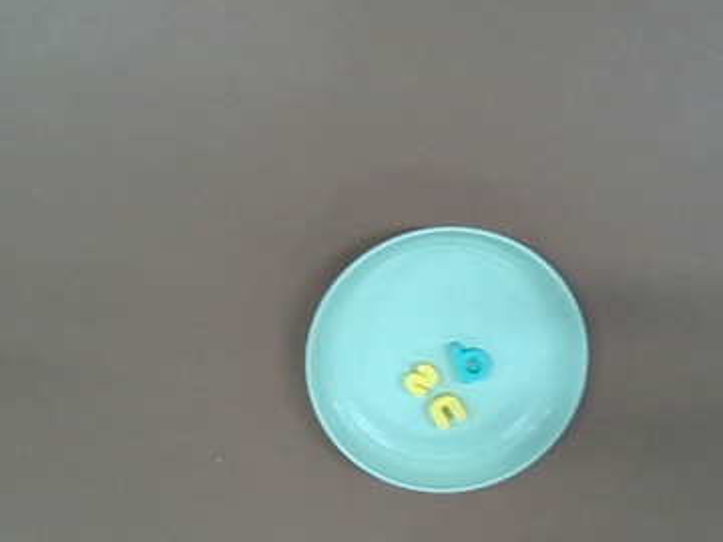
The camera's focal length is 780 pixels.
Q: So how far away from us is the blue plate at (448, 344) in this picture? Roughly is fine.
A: Estimated at 56 centimeters.
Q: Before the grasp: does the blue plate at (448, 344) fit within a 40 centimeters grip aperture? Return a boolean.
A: true
